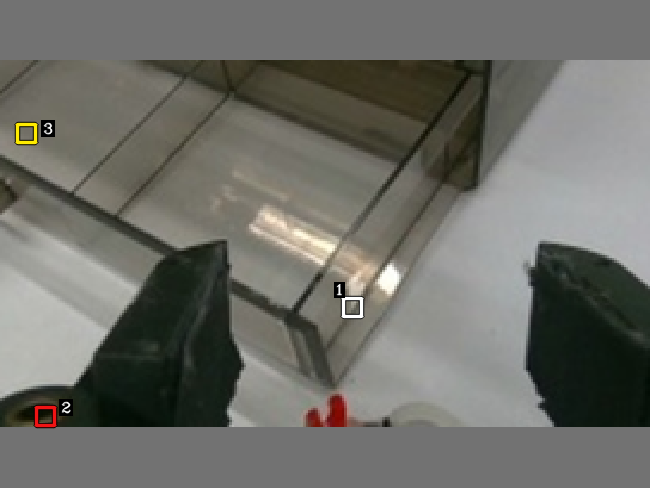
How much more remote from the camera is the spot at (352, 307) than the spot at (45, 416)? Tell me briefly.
By about 9.3 cm.

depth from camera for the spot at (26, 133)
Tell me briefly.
Estimated at 21.0 cm.

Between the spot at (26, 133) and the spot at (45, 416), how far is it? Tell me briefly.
Approximately 17.1 cm.

